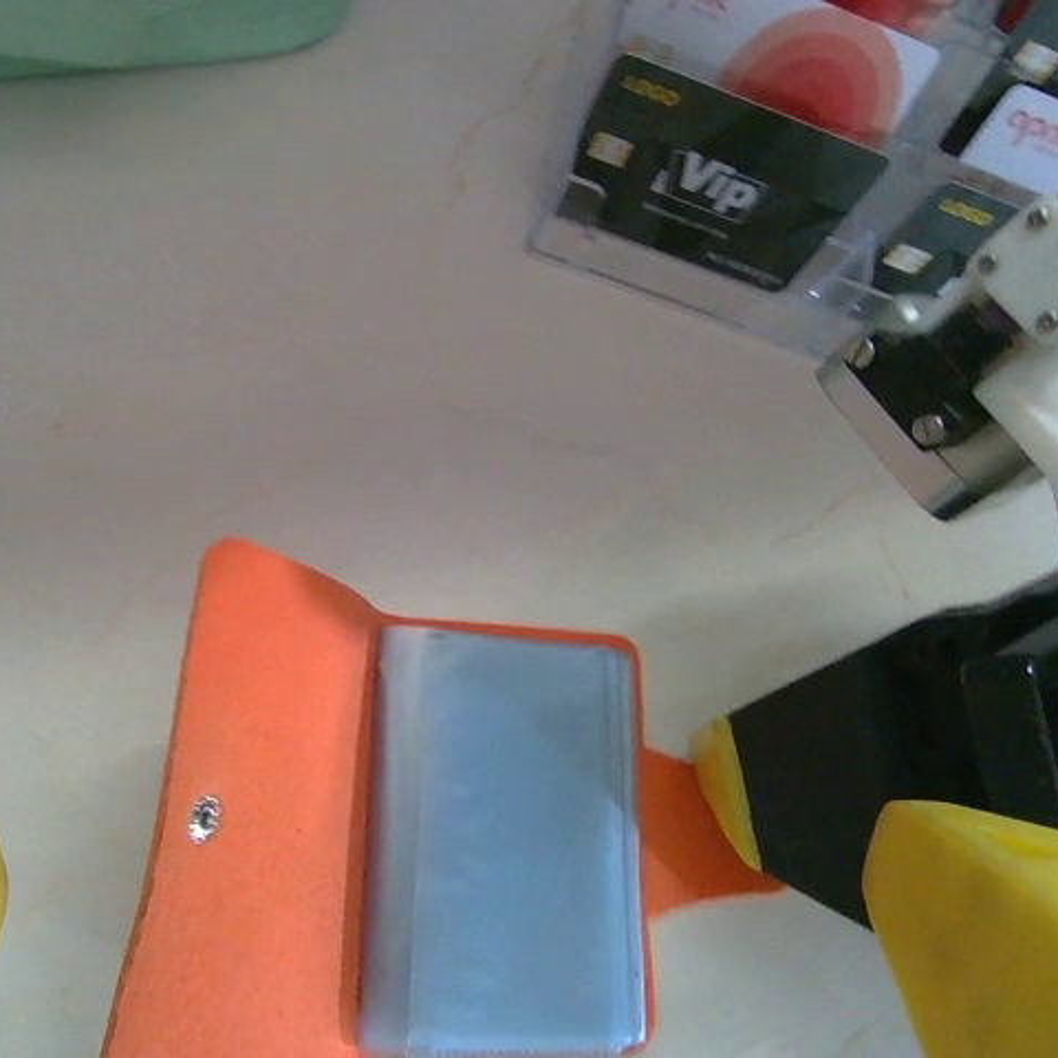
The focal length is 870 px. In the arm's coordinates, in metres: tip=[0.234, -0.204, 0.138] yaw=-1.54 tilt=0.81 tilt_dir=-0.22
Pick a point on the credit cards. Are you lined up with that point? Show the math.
Credit cards: pixel (730, 181)
Going straight down, the gripper lands at: (302, 838)
Offset right in the picture ≈ 0.116 m
Offset up in the picture ≈ 0.183 m
Picture right, in the arm's axes = (cos(yaw), sin(yaw)) = (cos(-1.54), sin(-1.54)) = (0.031, -1.000)
Picture up, in the arm's axes = (-sin(yaw), cos(yaw)) = (1.000, 0.031)
Move = offset right * picture right + offset up * picture up = 0.116 * (0.031, -1.000) + 0.183 * (1.000, 0.031) = (0.187, -0.110) m
Target = tip + move = (0.234, -0.204) + (0.187, -0.110) = (0.421, -0.314) m
Distance to move = sqrt(0.187^2 + (-0.110)^2) = 0.217 m
Lined up (within 0.02 m)? 0.217 >= 0.02, so no
